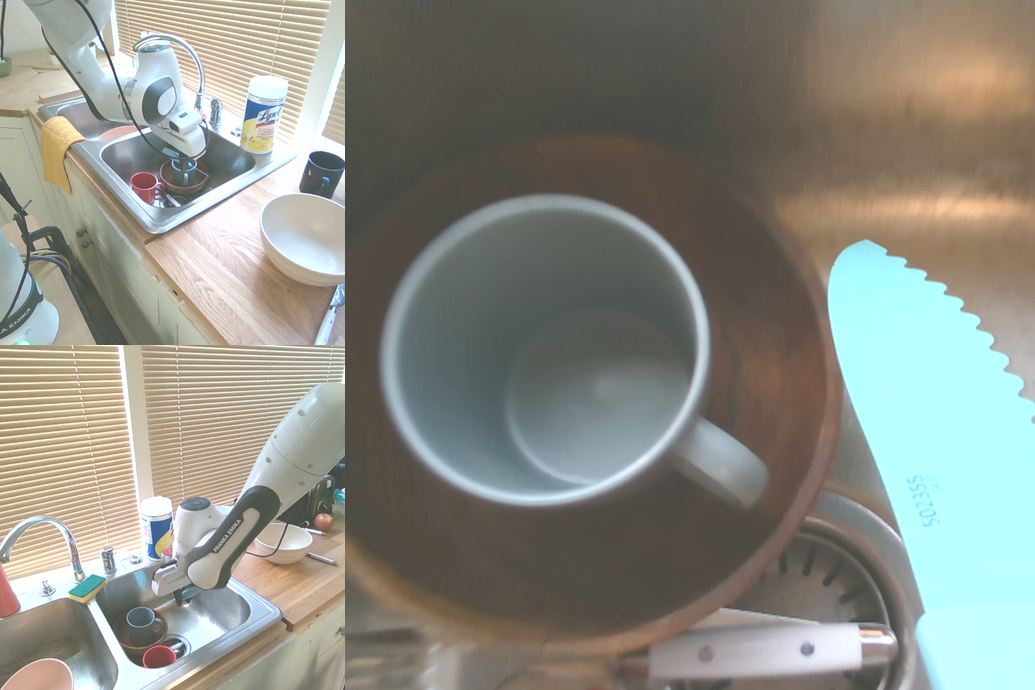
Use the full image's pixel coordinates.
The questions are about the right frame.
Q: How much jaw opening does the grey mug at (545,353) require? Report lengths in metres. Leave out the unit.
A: 0.093
